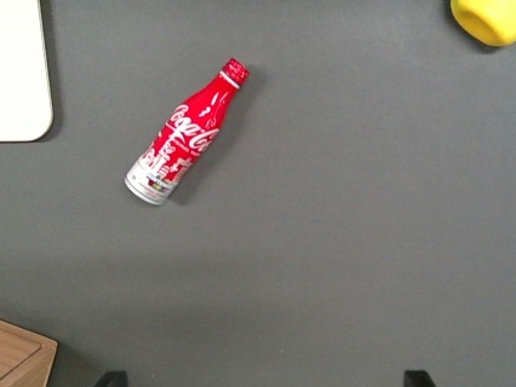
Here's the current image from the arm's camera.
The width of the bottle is 0.05 m.
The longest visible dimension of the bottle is 0.19 m.
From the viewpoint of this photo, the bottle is 0.51 m away.
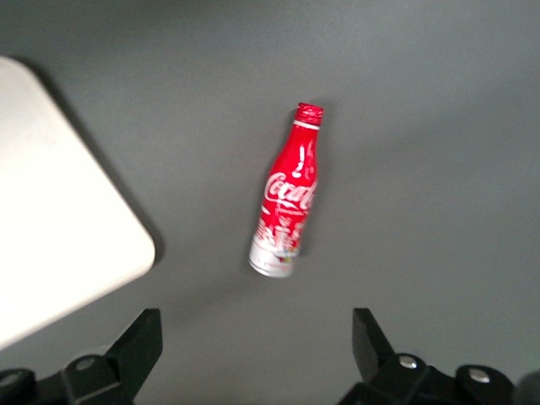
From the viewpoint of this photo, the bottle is 0.33 m away.
